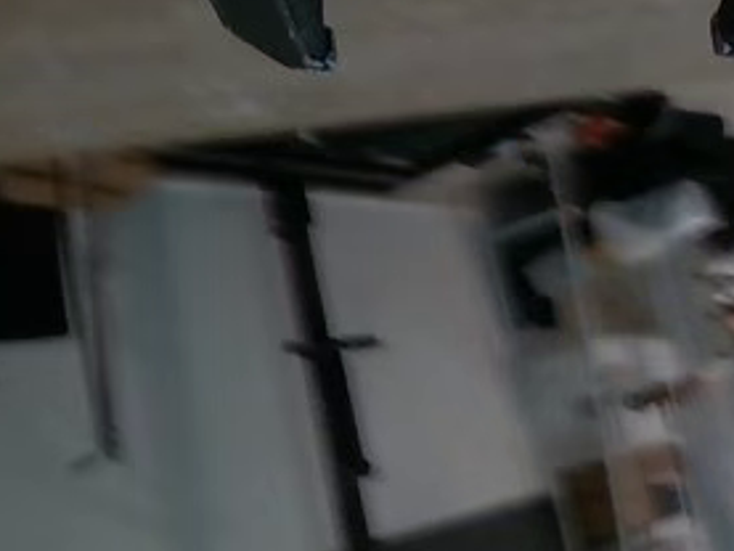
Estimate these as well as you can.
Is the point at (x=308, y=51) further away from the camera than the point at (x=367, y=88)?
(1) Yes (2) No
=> (2)
